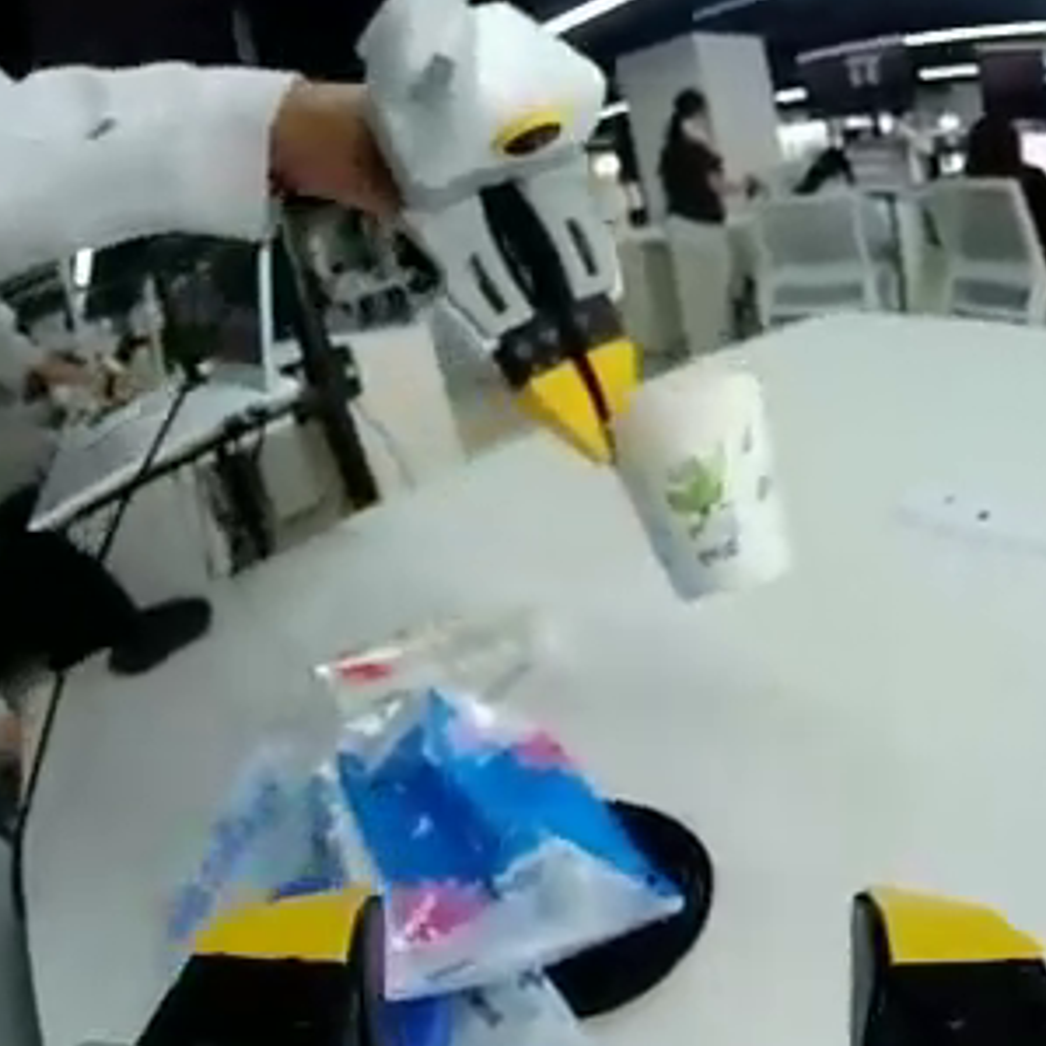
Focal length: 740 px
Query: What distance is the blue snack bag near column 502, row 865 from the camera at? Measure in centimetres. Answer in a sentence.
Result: Seen from the camera, the blue snack bag near column 502, row 865 lies at a depth of 19.9 centimetres.
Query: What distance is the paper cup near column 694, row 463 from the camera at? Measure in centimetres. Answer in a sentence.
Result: Seen from the camera, the paper cup near column 694, row 463 lies at a depth of 28.5 centimetres.
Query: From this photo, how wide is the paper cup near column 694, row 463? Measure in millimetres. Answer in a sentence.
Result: The real width of the paper cup near column 694, row 463 is roughly 59 millimetres.
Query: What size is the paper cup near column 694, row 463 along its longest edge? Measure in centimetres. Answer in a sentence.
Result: Judging from the image, the paper cup near column 694, row 463 is about 8.9 centimetres long.
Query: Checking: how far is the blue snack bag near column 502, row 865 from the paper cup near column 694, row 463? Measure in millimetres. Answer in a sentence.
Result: Measured in 3D, the distance from the blue snack bag near column 502, row 865 to the paper cup near column 694, row 463 is 166 millimetres.
